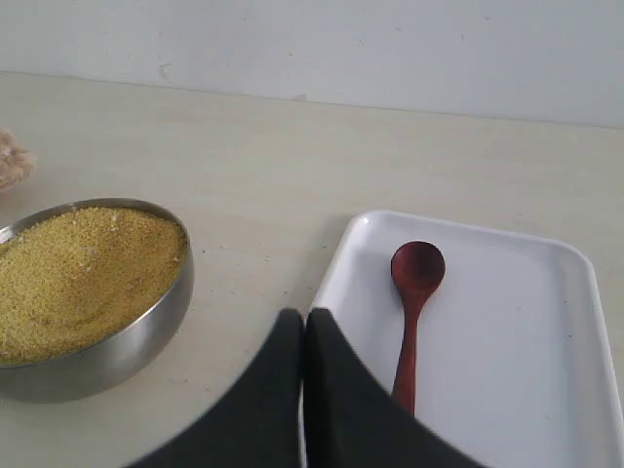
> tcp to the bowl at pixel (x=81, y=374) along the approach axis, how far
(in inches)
Around 4.2 inches to go.
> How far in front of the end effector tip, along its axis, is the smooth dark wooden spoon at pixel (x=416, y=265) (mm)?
240 millimeters or so.
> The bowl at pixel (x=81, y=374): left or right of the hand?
Going by the photo, left.
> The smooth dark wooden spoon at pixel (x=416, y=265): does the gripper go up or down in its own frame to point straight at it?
It's down.
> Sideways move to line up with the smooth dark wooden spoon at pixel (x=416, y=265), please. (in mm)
Something like 88 millimeters right.
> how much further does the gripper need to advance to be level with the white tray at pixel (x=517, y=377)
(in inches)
5.9 inches more.
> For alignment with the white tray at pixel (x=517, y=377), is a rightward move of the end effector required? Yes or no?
yes
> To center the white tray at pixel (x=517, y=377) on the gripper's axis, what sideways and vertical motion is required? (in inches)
Shift 5.3 inches right and 5.3 inches down.
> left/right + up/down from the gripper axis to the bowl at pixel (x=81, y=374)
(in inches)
Move the gripper 4.6 inches left and 3.8 inches down.
